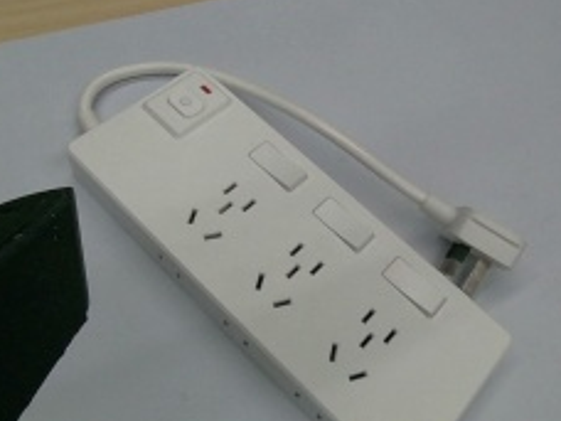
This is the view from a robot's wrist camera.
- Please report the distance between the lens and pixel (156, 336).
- Close to 9.7 inches.
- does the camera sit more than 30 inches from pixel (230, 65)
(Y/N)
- N.
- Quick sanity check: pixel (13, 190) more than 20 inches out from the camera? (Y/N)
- N.
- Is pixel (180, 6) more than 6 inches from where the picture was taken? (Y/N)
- Y.
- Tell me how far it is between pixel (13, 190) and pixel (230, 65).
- That's roughly 5.6 inches.
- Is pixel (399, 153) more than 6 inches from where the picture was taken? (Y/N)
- Y.
